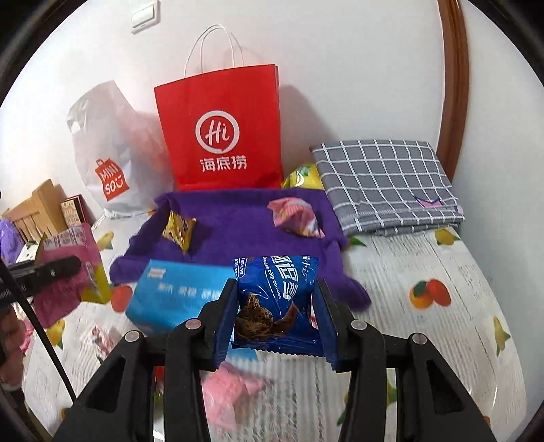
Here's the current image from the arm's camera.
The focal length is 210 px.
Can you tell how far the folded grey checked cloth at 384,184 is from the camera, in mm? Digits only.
384

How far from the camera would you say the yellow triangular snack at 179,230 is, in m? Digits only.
0.306

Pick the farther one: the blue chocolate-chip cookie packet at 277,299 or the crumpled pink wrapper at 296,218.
crumpled pink wrapper

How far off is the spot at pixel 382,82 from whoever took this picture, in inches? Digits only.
13.8

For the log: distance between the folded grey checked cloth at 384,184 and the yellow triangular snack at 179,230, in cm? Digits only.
39.6

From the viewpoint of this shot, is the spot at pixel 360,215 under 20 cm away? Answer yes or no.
No

